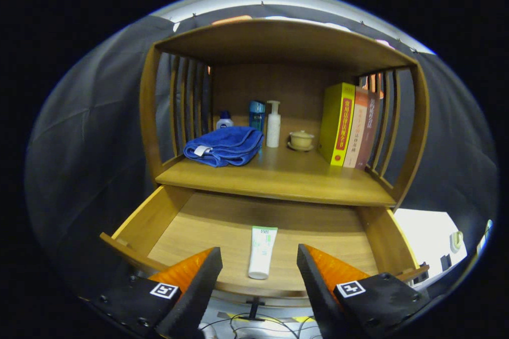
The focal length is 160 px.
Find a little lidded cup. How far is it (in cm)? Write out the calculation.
Position in the image: (301, 140)
Edges: (287, 140), (313, 141)
Size in pixels = √((313 − 287)² + (141 − 140)²) = 26 px
Actual size ≈ 9.4 cm
Distance = focal length × actual size ÷ size in pixels = 160 × 9.4 ÷ 26 = 57.8 cm
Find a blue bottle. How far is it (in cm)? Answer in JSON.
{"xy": [256, 115], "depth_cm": 52.8}
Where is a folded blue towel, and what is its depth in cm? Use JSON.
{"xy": [225, 145], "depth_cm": 41.0}
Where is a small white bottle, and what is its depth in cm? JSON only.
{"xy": [224, 120], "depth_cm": 57.2}
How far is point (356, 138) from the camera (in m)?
0.419
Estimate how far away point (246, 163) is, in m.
0.425
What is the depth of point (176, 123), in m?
0.387
